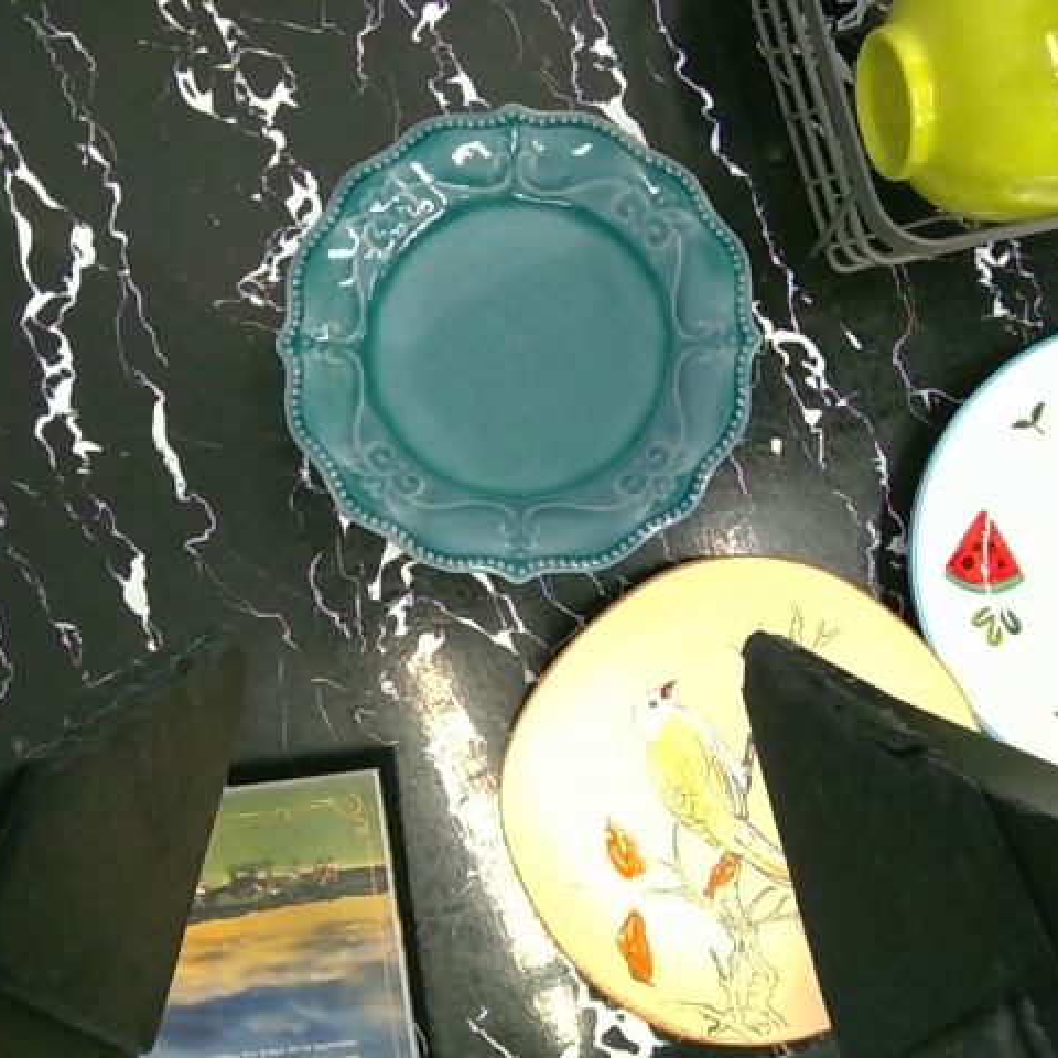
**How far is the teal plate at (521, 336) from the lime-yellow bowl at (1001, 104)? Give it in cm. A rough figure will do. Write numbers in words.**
Twenty centimetres.

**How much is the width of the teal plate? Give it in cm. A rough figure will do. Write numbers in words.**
Twenty centimetres.

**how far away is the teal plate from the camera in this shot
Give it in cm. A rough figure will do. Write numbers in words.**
Thirty-eight centimetres.

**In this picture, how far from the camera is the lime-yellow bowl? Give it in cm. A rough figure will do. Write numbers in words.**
Twenty-eight centimetres.

